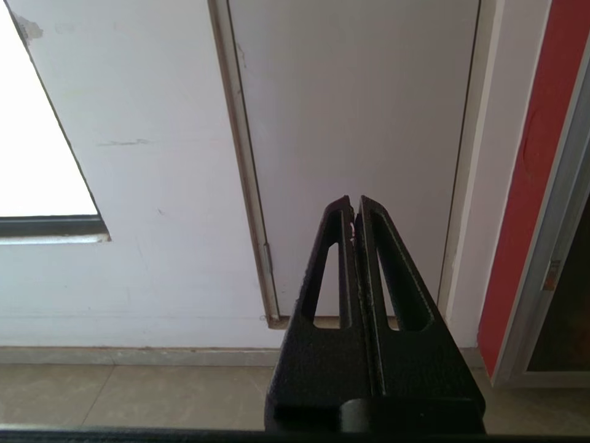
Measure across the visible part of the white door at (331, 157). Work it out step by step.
True span ≈ 49.9 cm
Endpoints: (254, 157), (456, 157)
Apparent span = 456 - 254 = 202 px
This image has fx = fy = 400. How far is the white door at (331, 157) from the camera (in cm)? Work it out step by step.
Distance from the camera = focal length × true span / apparent span = 400 × 49.9 / 202 = 98.8 cm
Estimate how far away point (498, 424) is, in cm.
117.1
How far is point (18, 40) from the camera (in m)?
0.94
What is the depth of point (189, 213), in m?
1.09
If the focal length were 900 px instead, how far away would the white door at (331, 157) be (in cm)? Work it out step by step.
Distance from the camera = focal length × true span / apparent span = 900 × 49.9 / 202 = 222.3 cm
